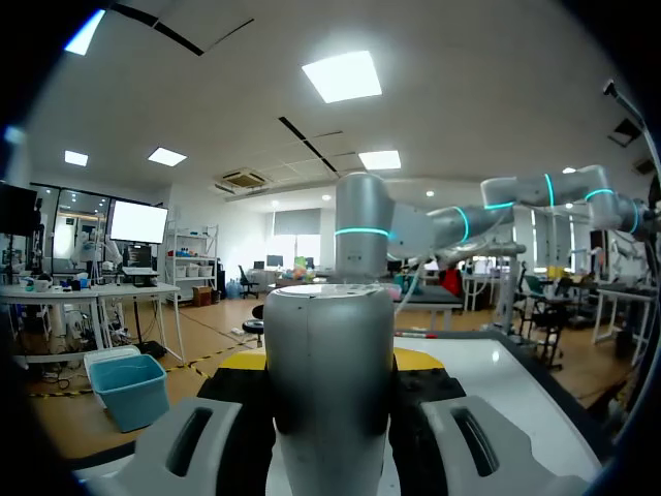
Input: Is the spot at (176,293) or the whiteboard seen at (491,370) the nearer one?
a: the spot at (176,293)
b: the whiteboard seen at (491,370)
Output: b
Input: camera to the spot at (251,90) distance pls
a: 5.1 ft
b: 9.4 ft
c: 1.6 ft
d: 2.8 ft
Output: a
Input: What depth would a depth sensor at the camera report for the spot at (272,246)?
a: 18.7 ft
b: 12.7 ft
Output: a
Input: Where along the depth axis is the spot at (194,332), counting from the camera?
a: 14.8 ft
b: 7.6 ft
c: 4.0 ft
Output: b
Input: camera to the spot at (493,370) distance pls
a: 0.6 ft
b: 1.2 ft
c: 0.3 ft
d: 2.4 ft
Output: b
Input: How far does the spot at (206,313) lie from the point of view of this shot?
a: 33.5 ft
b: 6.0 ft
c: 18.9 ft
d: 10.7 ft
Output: d
